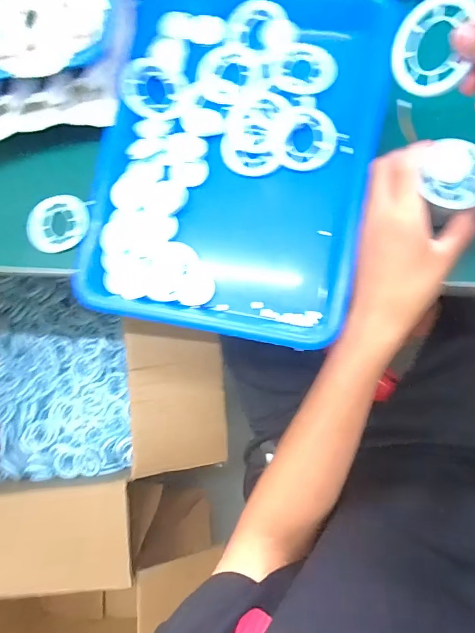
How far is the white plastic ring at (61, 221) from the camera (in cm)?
40.0
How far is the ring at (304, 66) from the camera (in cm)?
37.1
